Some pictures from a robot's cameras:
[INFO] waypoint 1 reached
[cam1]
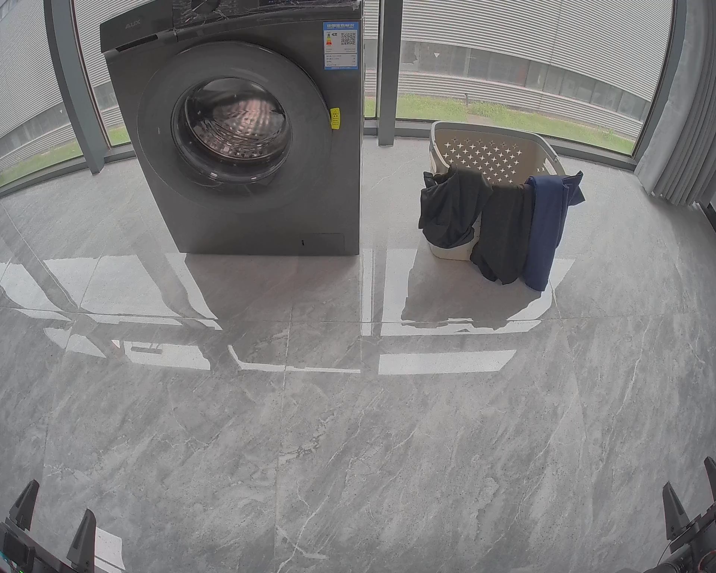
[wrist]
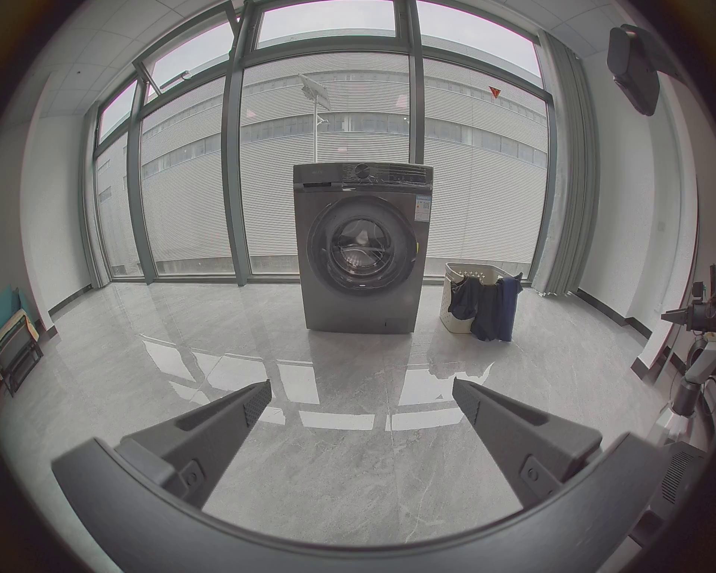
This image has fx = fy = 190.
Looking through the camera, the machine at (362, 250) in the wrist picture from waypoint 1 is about 2.8 feet away.
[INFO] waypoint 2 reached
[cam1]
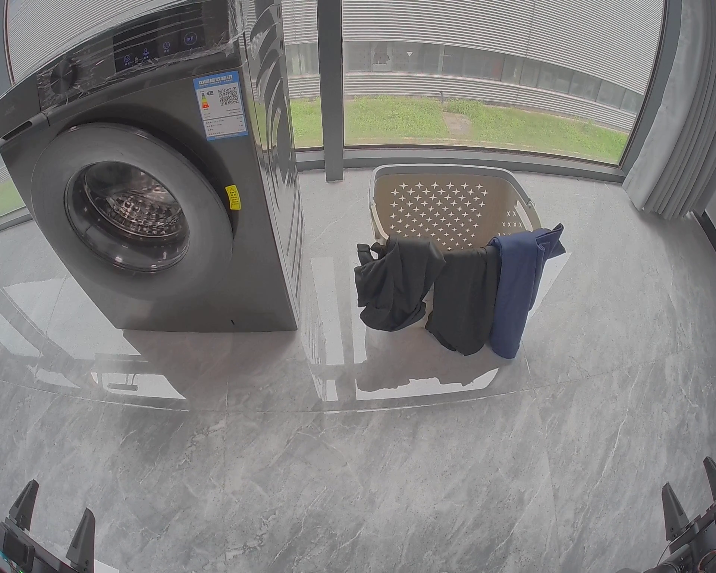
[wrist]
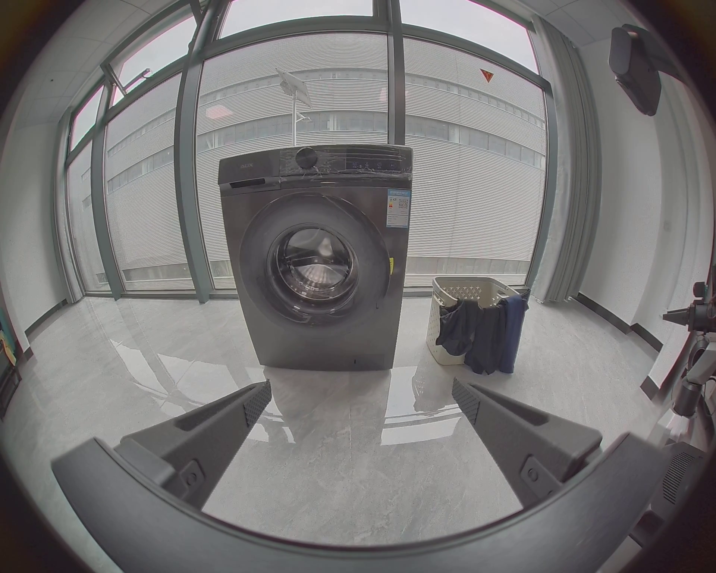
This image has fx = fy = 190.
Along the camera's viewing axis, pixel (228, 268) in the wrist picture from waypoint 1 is 5.5 feet out.
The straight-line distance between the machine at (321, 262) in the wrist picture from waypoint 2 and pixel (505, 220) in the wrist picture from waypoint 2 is 5.2 feet.
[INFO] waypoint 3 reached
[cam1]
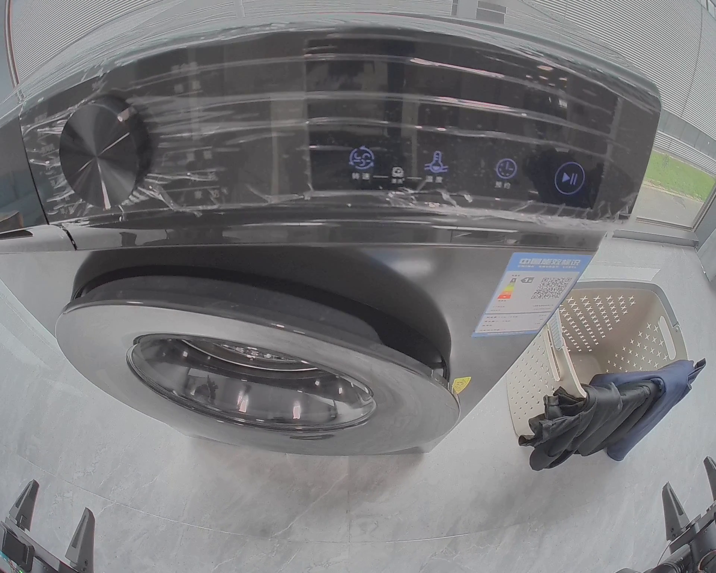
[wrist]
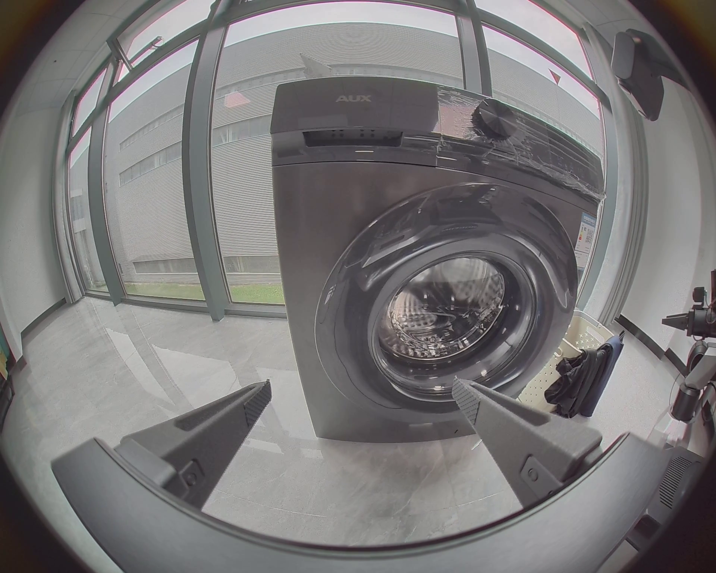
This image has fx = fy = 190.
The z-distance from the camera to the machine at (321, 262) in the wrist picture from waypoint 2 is 2.0 feet.
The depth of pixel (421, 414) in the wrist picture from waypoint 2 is 2.0 feet.
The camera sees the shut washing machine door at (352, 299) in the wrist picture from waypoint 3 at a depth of 0.9 feet.
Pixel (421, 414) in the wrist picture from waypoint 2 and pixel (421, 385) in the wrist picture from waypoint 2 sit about 0.4 feet from each other.
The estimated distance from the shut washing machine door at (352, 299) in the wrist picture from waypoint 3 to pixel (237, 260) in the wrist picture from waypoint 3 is 3.6 feet.
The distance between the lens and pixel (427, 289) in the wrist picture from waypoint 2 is 4.8 feet.
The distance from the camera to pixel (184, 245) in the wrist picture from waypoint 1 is 5.2 feet.
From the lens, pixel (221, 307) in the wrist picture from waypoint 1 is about 4.1 feet away.
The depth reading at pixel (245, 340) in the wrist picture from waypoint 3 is 3.1 feet.
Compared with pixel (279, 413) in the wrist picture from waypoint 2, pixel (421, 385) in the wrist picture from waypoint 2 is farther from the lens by 0.4 feet.
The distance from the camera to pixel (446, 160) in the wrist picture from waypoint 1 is 4.3 feet.
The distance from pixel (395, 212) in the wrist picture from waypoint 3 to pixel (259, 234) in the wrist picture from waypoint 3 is 3.3 feet.
